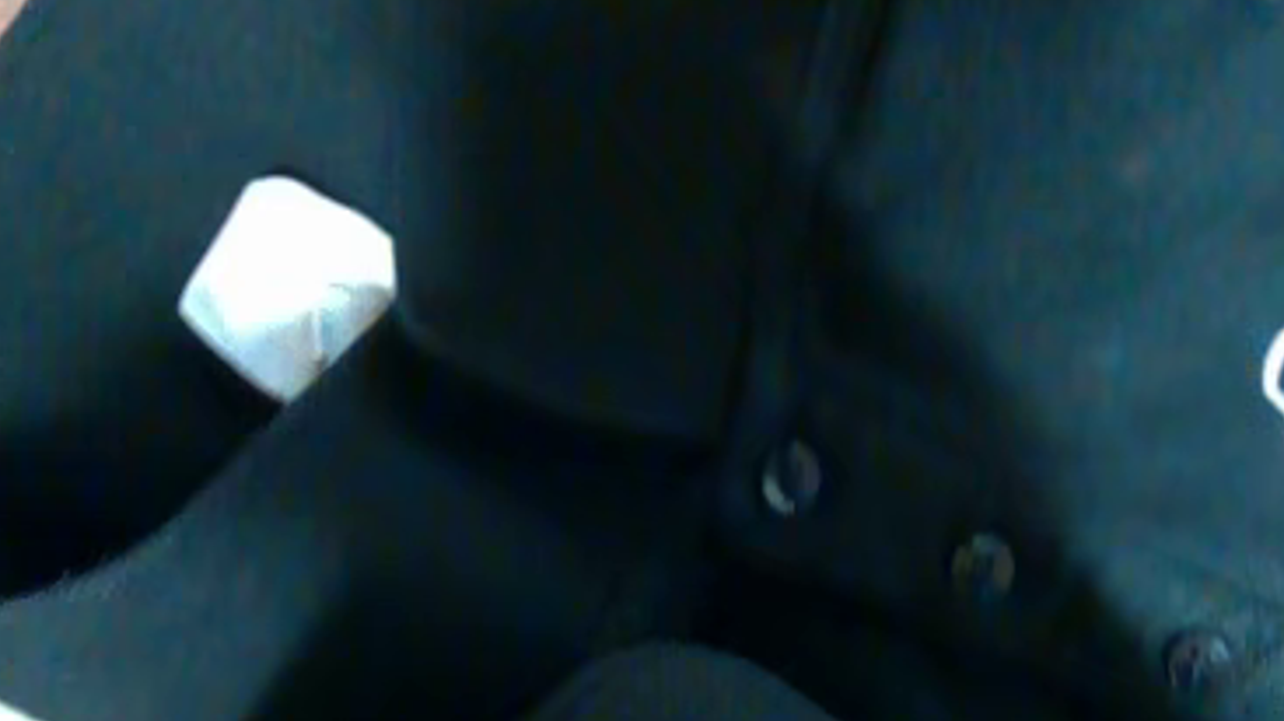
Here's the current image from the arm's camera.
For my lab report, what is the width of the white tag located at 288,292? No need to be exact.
25 mm

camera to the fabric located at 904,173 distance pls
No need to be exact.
179 mm

